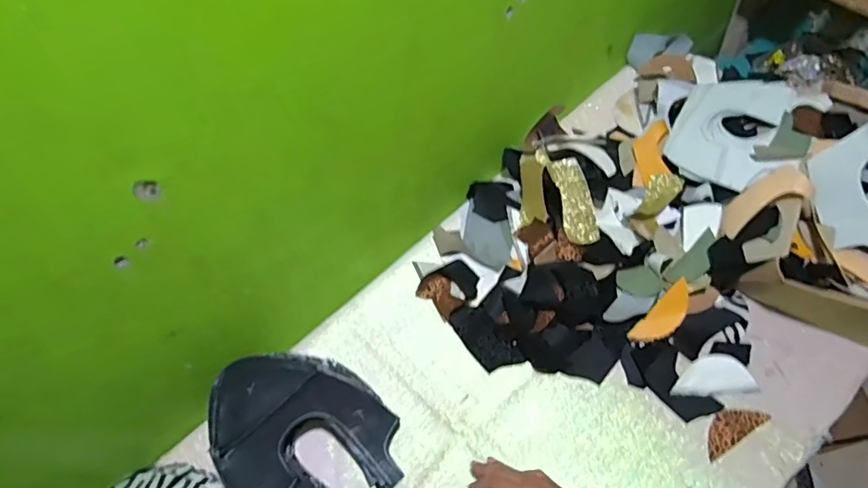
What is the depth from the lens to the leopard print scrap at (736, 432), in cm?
68.4
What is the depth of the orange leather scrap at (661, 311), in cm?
72.7
